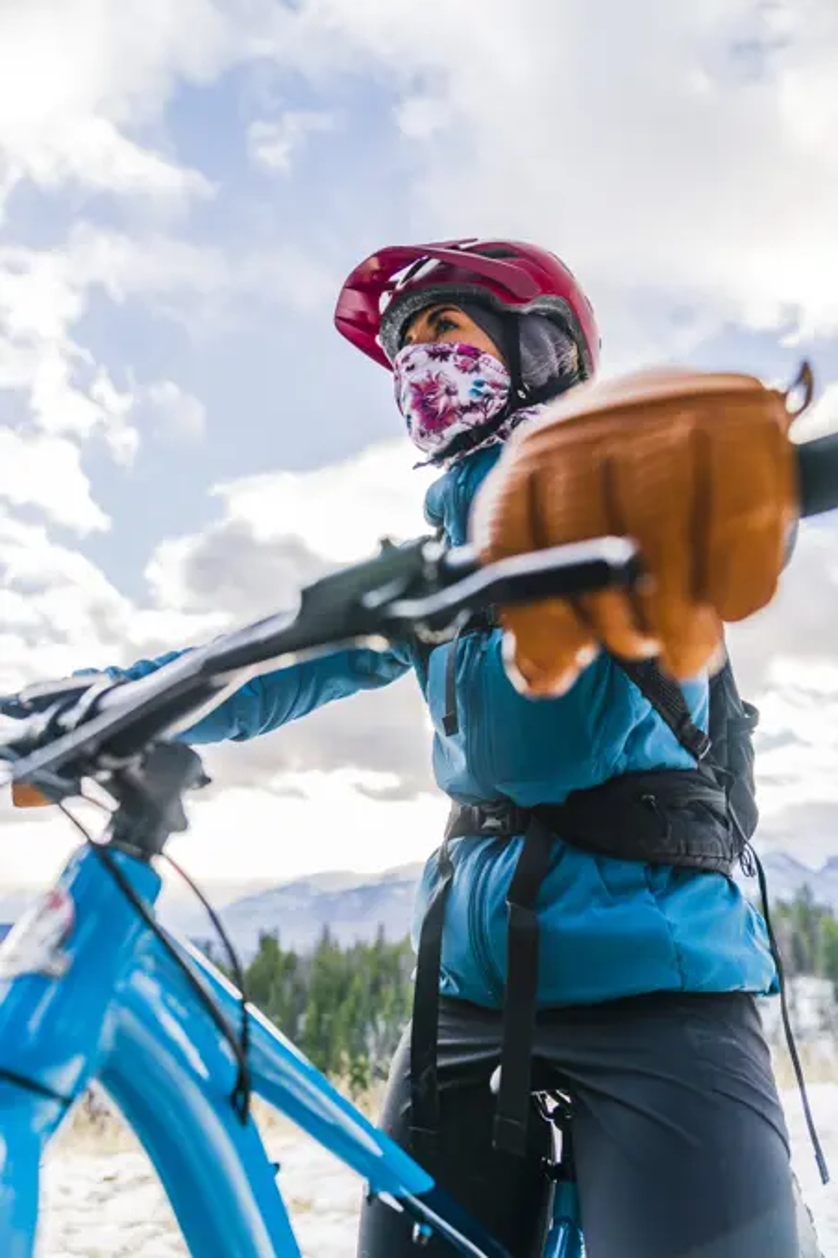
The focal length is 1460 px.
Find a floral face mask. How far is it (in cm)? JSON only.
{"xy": [452, 396], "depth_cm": 173.7}
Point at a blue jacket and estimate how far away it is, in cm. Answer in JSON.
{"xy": [528, 770], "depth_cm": 148.2}
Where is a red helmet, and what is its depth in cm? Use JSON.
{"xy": [461, 278], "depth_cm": 180.3}
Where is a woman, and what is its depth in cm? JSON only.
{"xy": [565, 900], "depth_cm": 146.3}
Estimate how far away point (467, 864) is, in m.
1.544
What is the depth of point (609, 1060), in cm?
145.6
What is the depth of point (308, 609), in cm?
94.1
